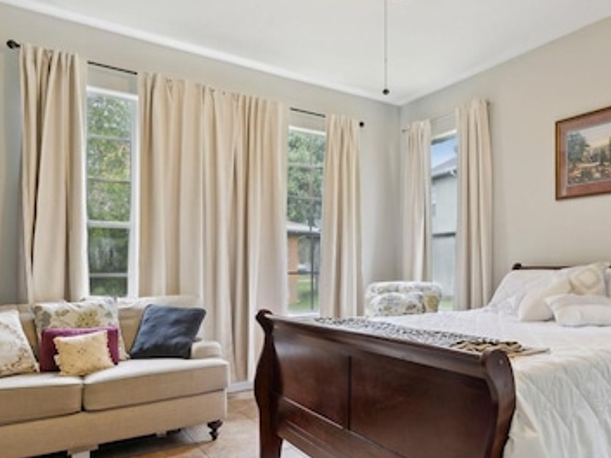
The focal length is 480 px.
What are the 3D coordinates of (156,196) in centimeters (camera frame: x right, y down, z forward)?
(-112, -24, 407)

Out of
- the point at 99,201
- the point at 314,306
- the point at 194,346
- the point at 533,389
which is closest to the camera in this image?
the point at 533,389

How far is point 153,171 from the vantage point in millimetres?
4128

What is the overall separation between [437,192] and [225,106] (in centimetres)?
216

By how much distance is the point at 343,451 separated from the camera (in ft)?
6.51

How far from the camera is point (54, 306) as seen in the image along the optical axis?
3.45 metres

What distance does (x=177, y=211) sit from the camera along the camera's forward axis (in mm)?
4197

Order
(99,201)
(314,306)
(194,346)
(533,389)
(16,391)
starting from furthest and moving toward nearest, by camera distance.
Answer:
(314,306) > (99,201) > (194,346) > (16,391) > (533,389)

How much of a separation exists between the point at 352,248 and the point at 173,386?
2353 mm

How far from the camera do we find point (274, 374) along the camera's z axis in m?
2.63

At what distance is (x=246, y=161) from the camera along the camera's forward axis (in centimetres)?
449

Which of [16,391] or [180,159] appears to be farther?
[180,159]

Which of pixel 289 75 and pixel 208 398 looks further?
pixel 289 75

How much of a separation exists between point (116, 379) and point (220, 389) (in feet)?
2.03

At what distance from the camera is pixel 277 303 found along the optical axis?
4.51m

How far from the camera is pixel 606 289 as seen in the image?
2.74 m

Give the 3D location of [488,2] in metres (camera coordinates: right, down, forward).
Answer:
(1.27, -1.56, 3.26)

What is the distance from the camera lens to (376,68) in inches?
179

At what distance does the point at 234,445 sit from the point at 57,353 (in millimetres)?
1195

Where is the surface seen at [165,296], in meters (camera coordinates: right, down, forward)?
(-1.04, 0.54, 3.94)

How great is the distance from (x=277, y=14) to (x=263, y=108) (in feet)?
3.25

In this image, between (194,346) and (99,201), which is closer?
(194,346)

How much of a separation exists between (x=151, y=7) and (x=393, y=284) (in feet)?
9.21
